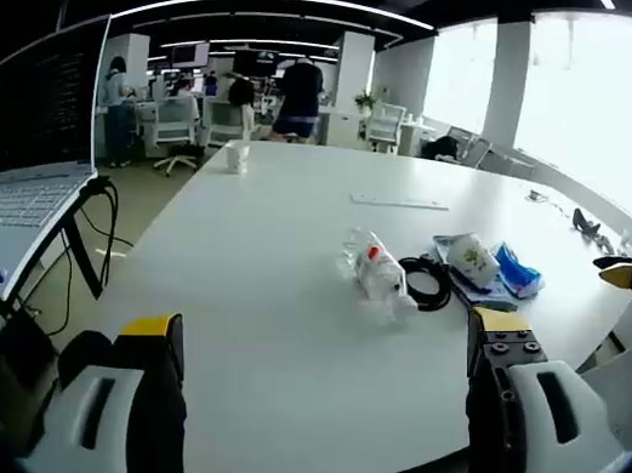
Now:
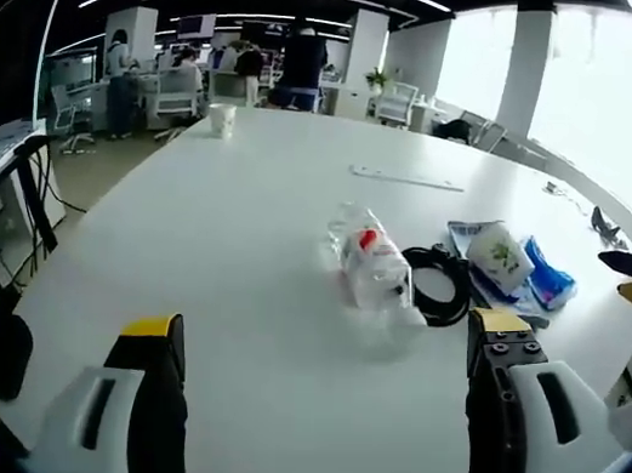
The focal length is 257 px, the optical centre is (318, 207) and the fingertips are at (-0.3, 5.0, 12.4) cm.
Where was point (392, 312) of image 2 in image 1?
[393, 303]
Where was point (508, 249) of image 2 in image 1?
[477, 253]
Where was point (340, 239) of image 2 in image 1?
[353, 254]
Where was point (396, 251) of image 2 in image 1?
[393, 260]
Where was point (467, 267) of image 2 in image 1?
[448, 269]
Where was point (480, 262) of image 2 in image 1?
[457, 265]
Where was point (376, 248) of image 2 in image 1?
[379, 258]
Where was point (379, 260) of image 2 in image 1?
[381, 266]
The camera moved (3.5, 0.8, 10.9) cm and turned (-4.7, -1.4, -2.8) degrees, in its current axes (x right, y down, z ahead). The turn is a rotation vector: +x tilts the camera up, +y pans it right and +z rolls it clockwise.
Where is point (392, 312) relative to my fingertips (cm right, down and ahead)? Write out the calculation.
Match in image 1: (393, 303)
Lens distortion: small
Without the rotation = (393, 303) rotated by (4.7, 1.4, 2.8) degrees = (394, 284)
Shift in y = 284 - 312 = -28 px
Pixels from centre = 284 - 207 = 77 px
Depth = (focal length × move down - pixels from centre × move ahead) / shift = (257 × 0.8 - 77 × 10.9) / (-28) = (205.6 - 839.3) / (-28) = -633.7 / (-28) = 22.6 cm
Right of the camera ≈ 7.2 cm
Down from the camera ≈ 10.2 cm
From the fingertips = (right, down, depth) - fingertips = (7.2, 10.2, 22.6) - (-0.3, 5.0, 12.4) = (7.5, 5.2, 10.2) cm
Between the fingers? no
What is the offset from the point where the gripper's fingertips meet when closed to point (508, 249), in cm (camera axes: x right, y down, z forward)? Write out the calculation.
Match in image 1: (477, 253)
Lens distortion: too large to triangulate
Depth ≈ 24.4 cm
Right of the camera ≈ 22.9 cm
Down from the camera ≈ 5.0 cm
From the fingertips = (right, down, depth) - fingertips = (22.9, 5.0, 24.4) - (-0.3, 5.0, 12.4) = (23.2, 0.0, 12.0) cm
Between the fingers? no
